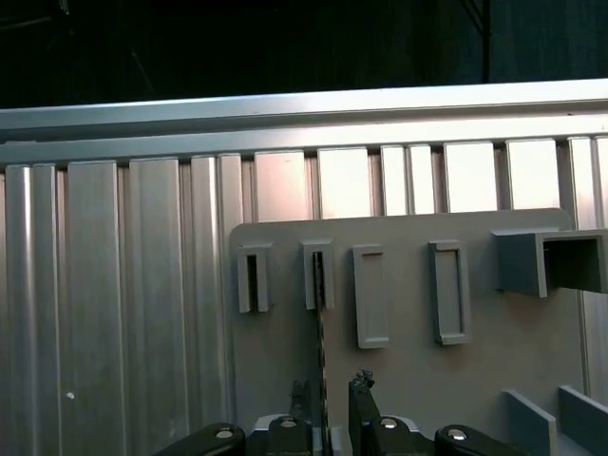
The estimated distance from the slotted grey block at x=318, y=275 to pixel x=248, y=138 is 98 mm.
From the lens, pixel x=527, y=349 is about 225 mm away.
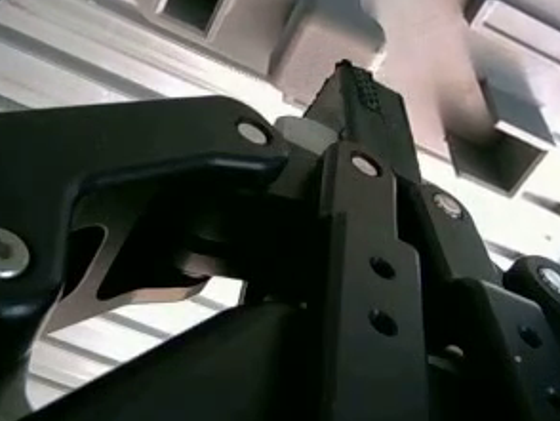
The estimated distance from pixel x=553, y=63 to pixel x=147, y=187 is 297 mm.
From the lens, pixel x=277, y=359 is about 85 mm away.
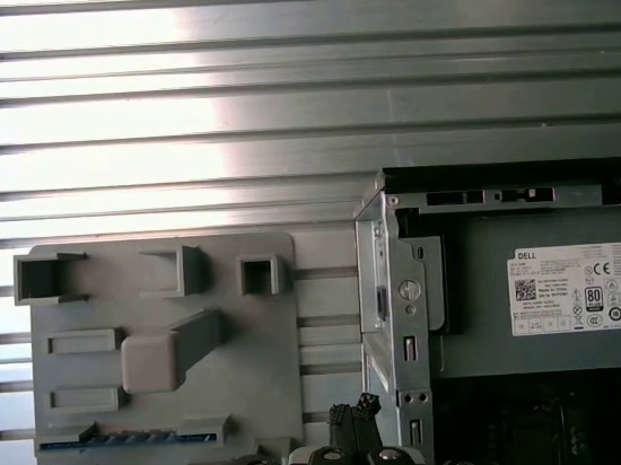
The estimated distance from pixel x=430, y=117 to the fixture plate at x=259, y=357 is 247 mm.
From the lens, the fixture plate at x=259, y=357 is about 365 mm away.
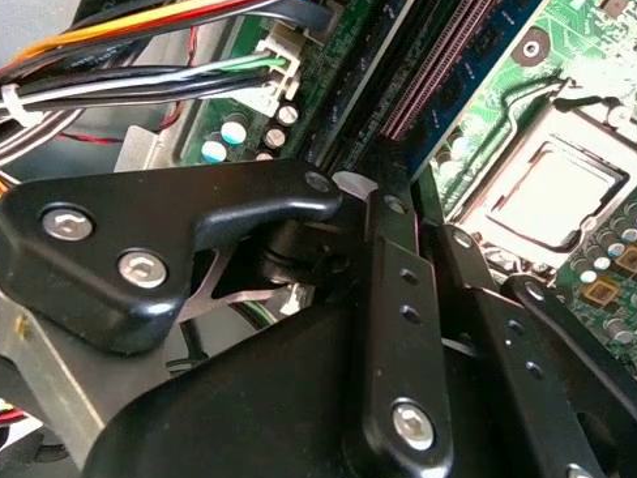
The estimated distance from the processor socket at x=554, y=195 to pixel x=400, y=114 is 63 mm.
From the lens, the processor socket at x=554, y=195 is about 173 mm away.
